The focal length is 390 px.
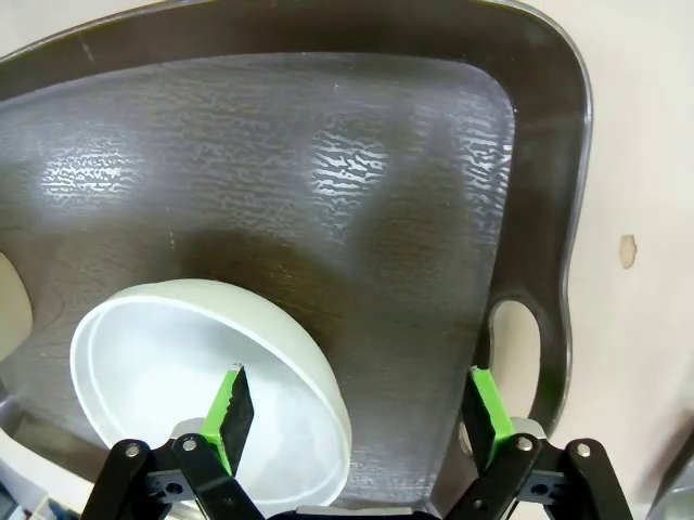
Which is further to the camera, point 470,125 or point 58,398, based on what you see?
point 58,398

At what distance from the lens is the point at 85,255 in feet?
0.556

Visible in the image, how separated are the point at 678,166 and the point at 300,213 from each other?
162 mm

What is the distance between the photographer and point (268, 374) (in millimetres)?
158

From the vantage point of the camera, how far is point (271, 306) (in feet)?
0.410

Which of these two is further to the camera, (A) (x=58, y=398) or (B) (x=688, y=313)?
(A) (x=58, y=398)

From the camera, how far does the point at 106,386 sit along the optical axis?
142 mm

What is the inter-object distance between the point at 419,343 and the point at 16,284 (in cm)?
23.4

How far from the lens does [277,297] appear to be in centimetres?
16.3

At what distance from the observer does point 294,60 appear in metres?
0.127

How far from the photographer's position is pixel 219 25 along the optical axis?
111 millimetres

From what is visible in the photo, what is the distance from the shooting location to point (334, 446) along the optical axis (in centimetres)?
13.8

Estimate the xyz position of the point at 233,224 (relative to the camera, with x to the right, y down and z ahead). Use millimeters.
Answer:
(-46, -17, 153)

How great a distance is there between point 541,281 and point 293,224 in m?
0.095

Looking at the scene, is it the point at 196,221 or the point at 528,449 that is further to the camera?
the point at 196,221

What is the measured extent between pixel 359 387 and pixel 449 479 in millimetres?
80

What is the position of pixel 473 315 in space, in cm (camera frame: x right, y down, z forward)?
(5.2, 2.0, 15.6)

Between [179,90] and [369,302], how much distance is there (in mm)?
115

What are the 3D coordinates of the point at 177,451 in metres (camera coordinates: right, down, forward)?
(-0.046, 0.050, 0.092)

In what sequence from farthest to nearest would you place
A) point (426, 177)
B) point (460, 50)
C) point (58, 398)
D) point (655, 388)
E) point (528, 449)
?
1. point (58, 398)
2. point (655, 388)
3. point (426, 177)
4. point (460, 50)
5. point (528, 449)

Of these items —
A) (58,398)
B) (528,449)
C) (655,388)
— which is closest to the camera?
(528,449)

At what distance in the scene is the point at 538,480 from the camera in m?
0.085

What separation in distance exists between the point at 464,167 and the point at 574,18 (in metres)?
0.075
